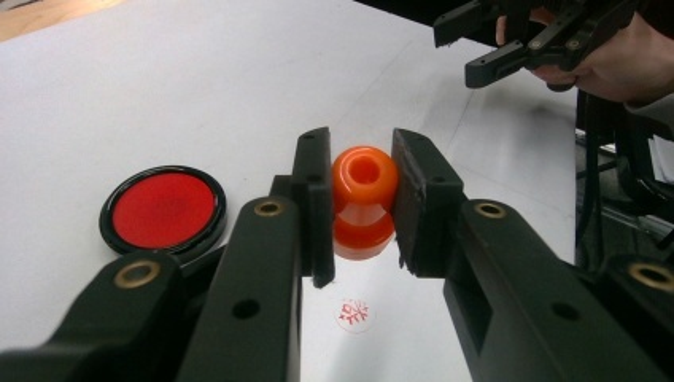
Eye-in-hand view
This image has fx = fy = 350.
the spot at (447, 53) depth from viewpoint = 411 millimetres
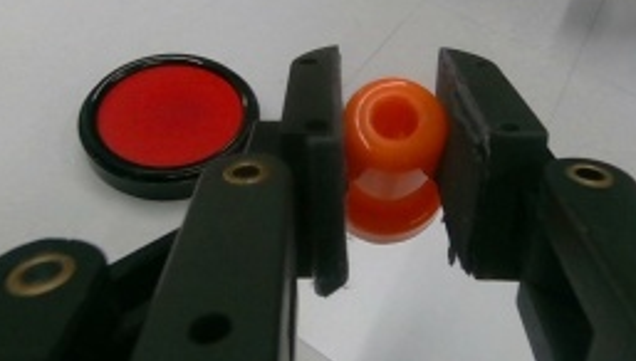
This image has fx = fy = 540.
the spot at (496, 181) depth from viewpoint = 78 millimetres
